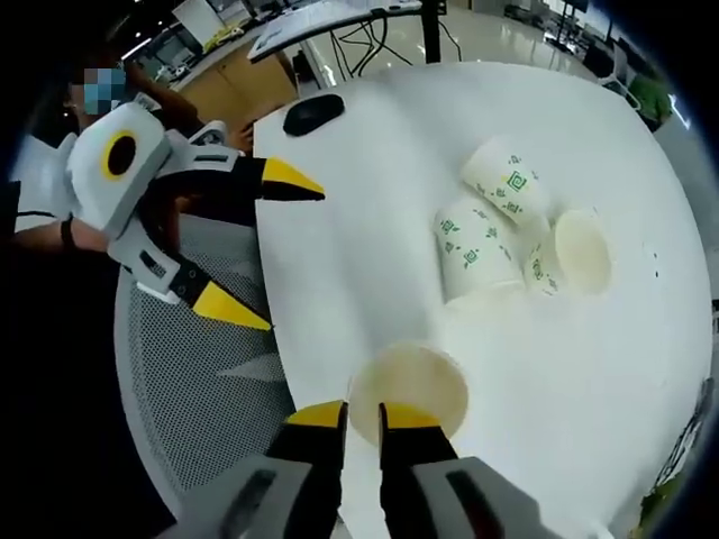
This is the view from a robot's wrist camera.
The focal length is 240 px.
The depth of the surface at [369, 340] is 23.0 cm.
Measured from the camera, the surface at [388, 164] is 25.8 cm away.
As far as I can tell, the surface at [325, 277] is 25.0 cm from the camera.
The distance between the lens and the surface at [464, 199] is 23.2 cm.
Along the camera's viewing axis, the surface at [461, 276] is 17.0 cm out.
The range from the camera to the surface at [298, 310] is 25.1 cm.
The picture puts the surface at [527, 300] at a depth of 20.2 cm.
